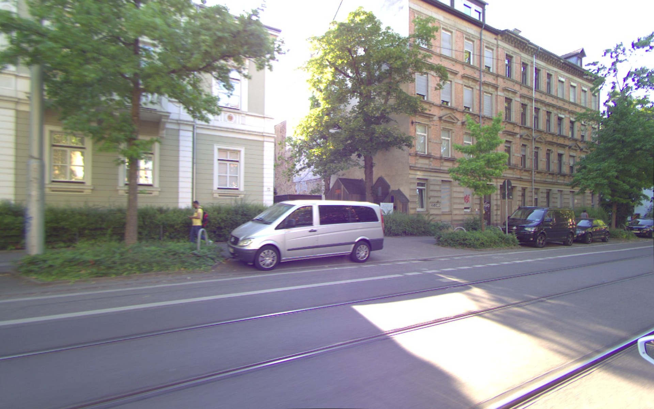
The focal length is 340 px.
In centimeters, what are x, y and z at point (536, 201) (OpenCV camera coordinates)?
(1838, -46, 2978)

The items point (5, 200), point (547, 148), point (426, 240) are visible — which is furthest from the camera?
point (547, 148)

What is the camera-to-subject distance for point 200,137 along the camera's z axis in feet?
48.7

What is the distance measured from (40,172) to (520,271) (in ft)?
38.2

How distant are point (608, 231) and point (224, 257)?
84.8 ft

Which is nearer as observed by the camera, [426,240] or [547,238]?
[426,240]

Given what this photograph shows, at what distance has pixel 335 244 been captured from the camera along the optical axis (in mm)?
10347

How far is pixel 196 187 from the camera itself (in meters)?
14.8

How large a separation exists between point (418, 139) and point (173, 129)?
49.3 feet

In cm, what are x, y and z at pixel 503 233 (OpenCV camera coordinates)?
(832, 121, 1607)

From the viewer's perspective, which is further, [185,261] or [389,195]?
[389,195]

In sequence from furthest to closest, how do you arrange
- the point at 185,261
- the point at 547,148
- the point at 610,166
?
the point at 547,148
the point at 610,166
the point at 185,261

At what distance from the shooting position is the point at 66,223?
11.1 meters

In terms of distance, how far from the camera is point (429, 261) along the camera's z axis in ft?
33.5

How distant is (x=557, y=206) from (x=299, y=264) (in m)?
30.6

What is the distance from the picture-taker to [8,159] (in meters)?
11.4

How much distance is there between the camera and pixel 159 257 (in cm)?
830

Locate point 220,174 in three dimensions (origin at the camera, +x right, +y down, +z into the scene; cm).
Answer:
(-508, -144, 1565)

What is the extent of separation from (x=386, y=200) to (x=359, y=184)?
166 inches

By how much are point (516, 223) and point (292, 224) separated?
1286 cm

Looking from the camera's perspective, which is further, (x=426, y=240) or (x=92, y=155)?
(x=426, y=240)

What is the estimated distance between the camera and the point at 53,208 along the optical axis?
1084 centimetres

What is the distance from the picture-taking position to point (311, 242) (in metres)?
9.94
